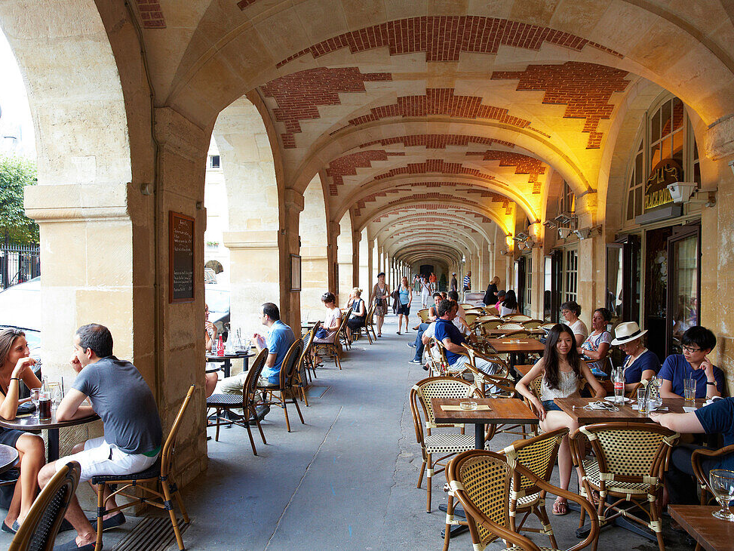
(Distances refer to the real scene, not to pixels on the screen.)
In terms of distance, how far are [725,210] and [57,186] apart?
5000 millimetres

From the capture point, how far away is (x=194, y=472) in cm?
391

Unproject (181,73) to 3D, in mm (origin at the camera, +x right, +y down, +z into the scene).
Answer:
(-1234, -1341, 3604)

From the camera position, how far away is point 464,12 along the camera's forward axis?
14.0 ft

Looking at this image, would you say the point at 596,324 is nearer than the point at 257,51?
No

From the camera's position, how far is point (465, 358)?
6.06 m

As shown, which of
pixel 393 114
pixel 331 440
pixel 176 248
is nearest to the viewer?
pixel 176 248

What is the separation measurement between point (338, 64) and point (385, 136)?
125 inches

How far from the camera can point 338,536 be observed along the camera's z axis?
10.00 ft

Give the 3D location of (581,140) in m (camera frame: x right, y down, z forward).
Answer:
(3.17, -2.00, 8.08)

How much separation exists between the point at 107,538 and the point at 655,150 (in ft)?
23.0

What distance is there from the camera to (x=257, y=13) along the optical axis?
3818mm

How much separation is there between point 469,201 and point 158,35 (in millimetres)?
13545

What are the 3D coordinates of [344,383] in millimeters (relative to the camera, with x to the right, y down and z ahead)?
(-314, 1496, 7523)

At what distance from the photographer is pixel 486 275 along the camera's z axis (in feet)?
74.9

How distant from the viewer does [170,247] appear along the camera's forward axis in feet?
12.1

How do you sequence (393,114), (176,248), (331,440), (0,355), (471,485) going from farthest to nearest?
(393,114) → (331,440) → (176,248) → (0,355) → (471,485)

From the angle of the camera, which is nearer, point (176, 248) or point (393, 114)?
point (176, 248)

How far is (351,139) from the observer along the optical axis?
8310 mm

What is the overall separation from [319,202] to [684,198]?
7255 millimetres

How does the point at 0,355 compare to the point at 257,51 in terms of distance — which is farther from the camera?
the point at 257,51

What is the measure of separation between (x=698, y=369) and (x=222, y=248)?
24126 mm

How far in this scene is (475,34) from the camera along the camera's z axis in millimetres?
5272
